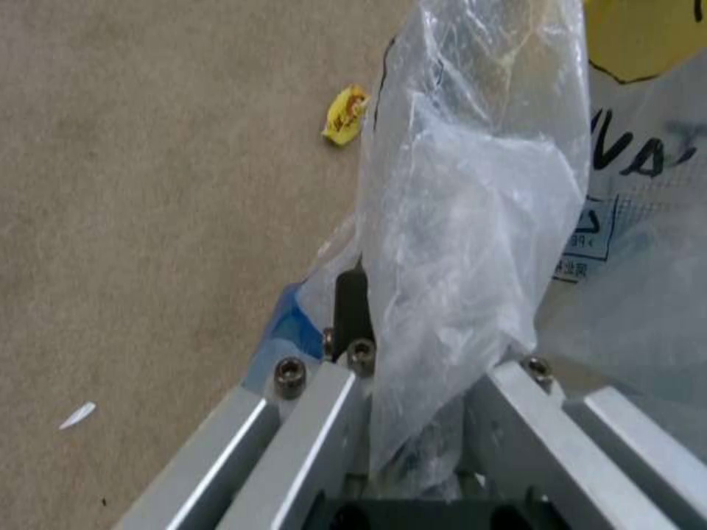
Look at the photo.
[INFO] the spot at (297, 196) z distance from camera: 19.1 inches.
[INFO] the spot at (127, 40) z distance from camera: 20.2 inches.
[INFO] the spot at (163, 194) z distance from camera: 17.4 inches.
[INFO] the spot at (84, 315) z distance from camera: 14.6 inches.
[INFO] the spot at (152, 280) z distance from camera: 15.7 inches.
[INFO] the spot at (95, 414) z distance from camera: 13.4 inches.
